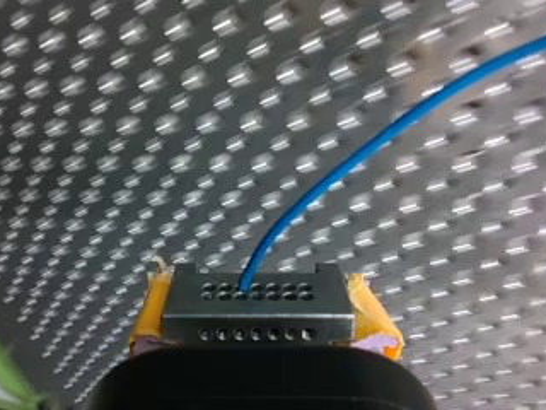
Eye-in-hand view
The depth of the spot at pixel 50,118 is 0.238 metres.
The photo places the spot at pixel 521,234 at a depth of 0.209 metres.
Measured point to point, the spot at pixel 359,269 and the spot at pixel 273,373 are 0.170 metres apart.
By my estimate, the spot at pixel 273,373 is 0.078 metres from the camera.
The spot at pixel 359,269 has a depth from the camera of 0.244 metres.
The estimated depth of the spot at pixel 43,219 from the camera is 0.285 metres.
